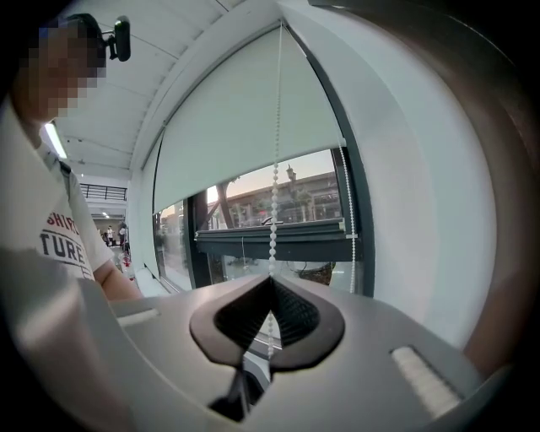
Is the blind at x=245, y=127 more than 60 centimeters from where the picture was taken? Format: JSON -> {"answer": false}
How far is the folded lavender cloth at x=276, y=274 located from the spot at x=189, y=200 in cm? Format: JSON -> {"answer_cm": null}
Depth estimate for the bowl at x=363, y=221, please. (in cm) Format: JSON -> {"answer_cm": null}
